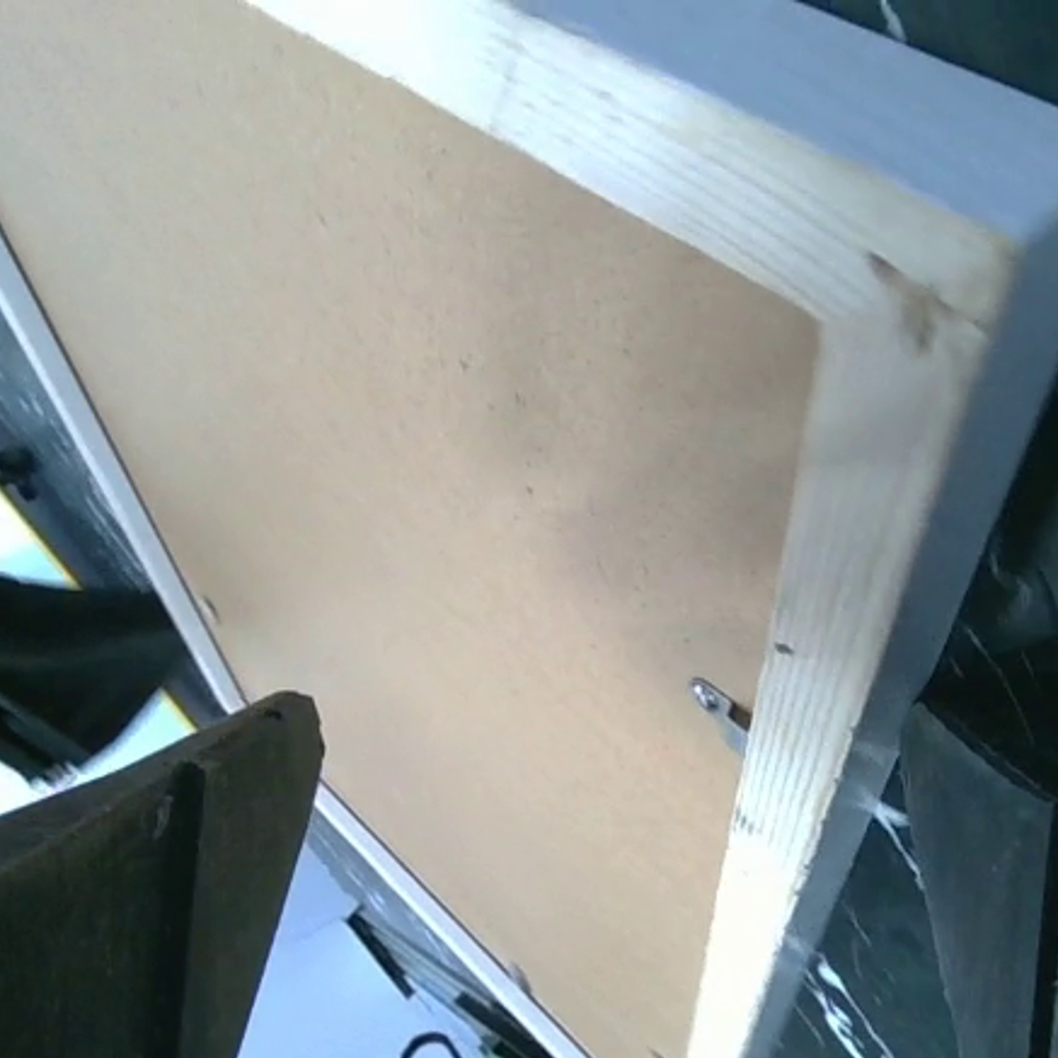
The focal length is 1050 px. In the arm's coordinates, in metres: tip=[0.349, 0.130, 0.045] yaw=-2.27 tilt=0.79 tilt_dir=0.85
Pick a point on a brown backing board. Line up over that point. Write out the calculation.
Brown backing board: at (449, 393)
Going straight down, the gripper lands at: (733, 610)
Error right in the image ~ -0.066 m
Error up in the image ~ 0.006 m
Image right, in the arm's axes = (cos(yaw), sin(yaw)) = (cos(-2.27), sin(-2.27)) = (-0.644, -0.765)
Image up, in the arm's axes = (-sin(yaw), cos(yaw)) = (0.765, -0.644)
Move = error right * image right + error up * image up = -0.066 * (-0.644, -0.765) + 0.006 * (0.765, -0.644) = (0.047, 0.047) m
New position = tip + move = (0.349, 0.130) + (0.047, 0.047) = (0.396, 0.177) m
Length of the move = sqrt(0.047**2 + 0.047**2) = 0.066 m
Lined up already (within 0.02 m)? 0.066 >= 0.02, so no
